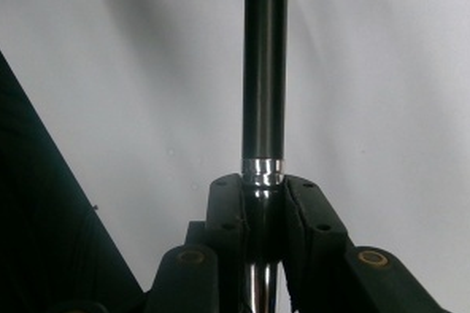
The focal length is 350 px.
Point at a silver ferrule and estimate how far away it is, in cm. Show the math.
Pixel: (261, 170)
Edge pixels: (242, 173), (283, 173)
Size in pixels = 283 - 242 = 41 px
Physical size ≈ 1.1 cm
Distance from the camera = focal length * physical size / size in pixels = 350 * 1.1 / 41 = 9.4 cm
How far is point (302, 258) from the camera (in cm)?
7.5
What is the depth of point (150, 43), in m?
0.176
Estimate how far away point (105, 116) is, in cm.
18.6
